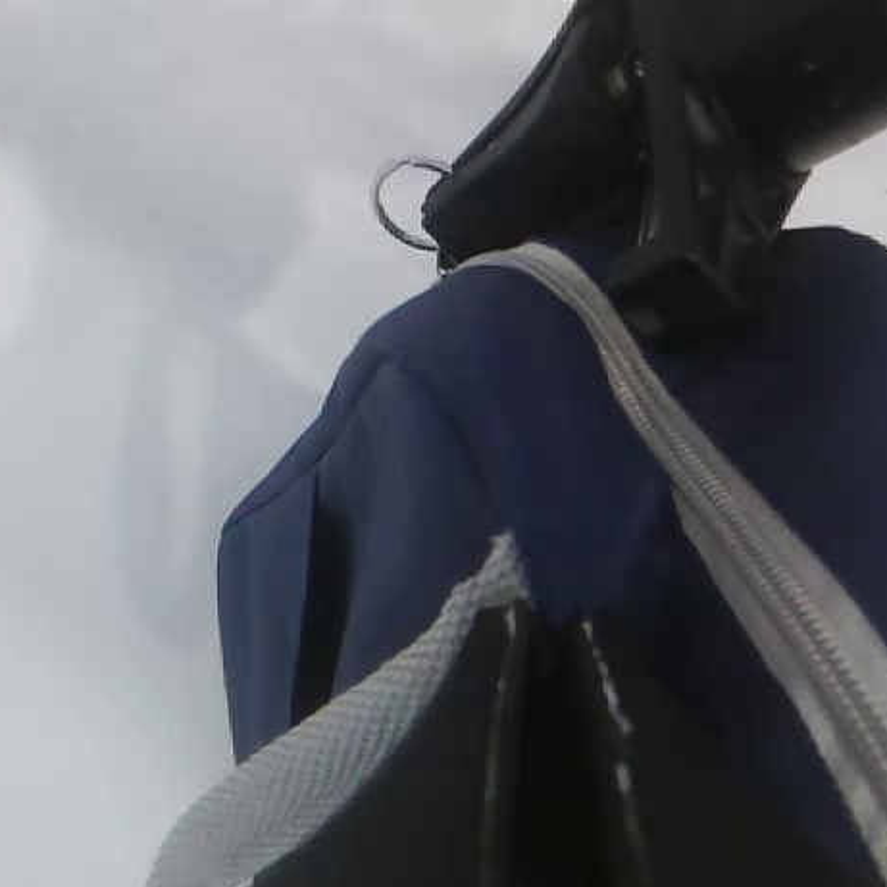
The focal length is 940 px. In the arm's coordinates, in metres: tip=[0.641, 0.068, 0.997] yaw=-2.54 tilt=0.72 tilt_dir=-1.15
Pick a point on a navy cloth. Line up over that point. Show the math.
Navy cloth: at (474, 424)
Where the gripper would land: (552, 709)
Gap right in the picture ≈ -0.011 m
Gap up in the picture ≈ 0.038 m
Picture right, in the arm's axes = (cos(yaw), sin(yaw)) = (cos(-2.54), sin(-2.54)) = (-0.824, -0.566)
Picture up, in the arm's axes = (-sin(yaw), cos(yaw)) = (0.566, -0.824)
Move = gap right · picture right + gap up · picture up = -0.011 · (-0.824, -0.566) + 0.038 · (0.566, -0.824) = (0.031, -0.025) m
New position = tip + move = (0.641, 0.068) + (0.031, -0.025) = (0.672, 0.043) m
Distance to move = √(0.031² + (-0.025)²) = 0.040 m
Already lined up (within 0.02 m)? 0.040 ≥ 0.02, so no
